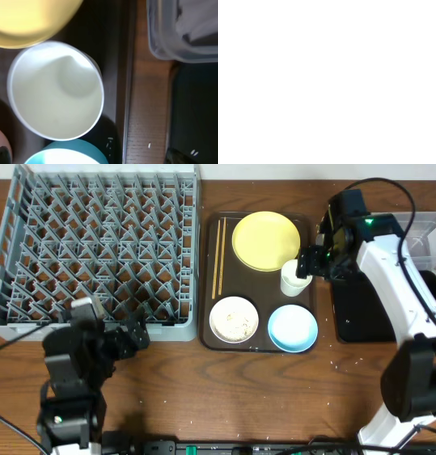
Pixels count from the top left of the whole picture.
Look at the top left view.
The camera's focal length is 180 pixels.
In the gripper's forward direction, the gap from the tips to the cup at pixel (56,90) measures 122 mm.
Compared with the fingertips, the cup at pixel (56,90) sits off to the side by 34 mm to the left.
